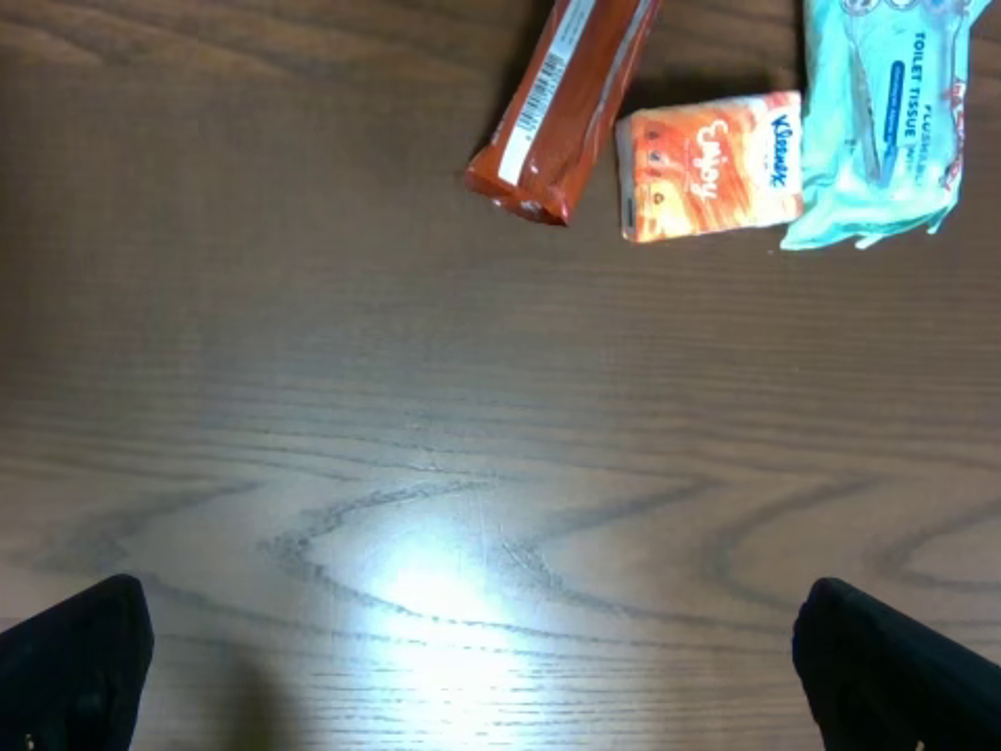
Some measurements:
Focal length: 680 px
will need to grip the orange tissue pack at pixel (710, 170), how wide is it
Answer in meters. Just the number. 0.051
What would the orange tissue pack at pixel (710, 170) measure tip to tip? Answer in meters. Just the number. 0.075
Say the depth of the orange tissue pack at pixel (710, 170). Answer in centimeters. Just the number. 27.9
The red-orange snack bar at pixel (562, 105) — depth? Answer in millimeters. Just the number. 275
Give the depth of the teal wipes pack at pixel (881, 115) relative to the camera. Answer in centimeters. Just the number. 27.3
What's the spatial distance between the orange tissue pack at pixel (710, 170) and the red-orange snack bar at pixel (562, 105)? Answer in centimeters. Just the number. 6.7
